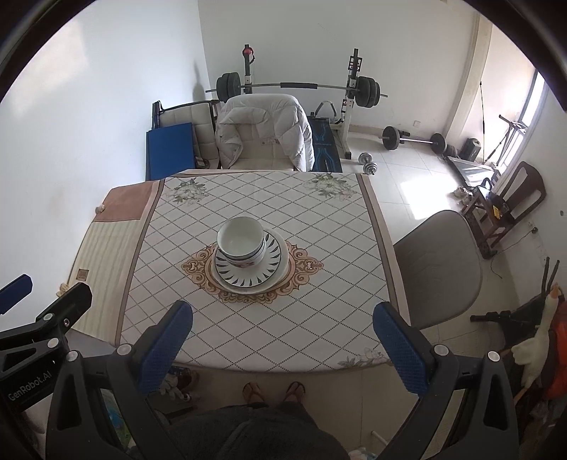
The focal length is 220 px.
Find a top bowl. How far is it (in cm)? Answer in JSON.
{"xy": [241, 235], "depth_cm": 53.7}
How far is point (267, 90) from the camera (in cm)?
183.6
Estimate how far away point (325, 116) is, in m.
2.103
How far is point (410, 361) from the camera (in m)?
0.075
